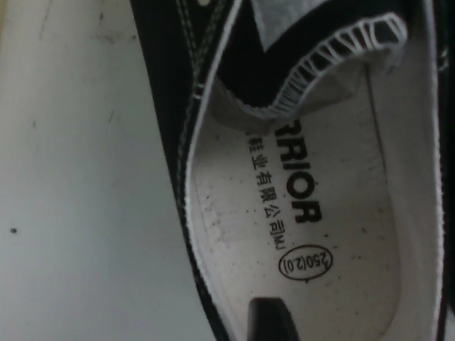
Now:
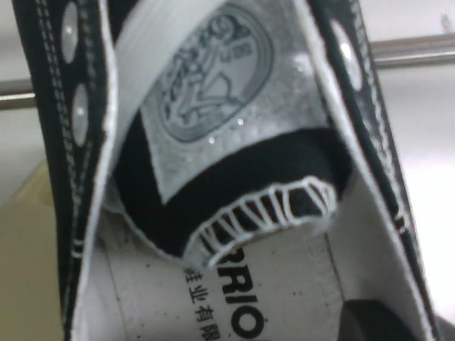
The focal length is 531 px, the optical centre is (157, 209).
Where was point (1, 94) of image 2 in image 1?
out of view
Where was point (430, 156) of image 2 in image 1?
out of view
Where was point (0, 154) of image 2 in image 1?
out of view
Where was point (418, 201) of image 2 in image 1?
out of view
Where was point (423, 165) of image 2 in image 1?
out of view
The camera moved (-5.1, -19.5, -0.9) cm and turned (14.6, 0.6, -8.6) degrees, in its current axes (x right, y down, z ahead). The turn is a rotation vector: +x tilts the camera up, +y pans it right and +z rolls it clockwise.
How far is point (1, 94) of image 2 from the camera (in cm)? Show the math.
Same point in image 1: out of view, so can't triangulate
Estimated depth ≈ 26.8 cm
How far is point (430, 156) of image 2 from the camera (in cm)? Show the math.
Same point in image 1: out of view, so can't triangulate
Estimated depth ≈ 24.6 cm
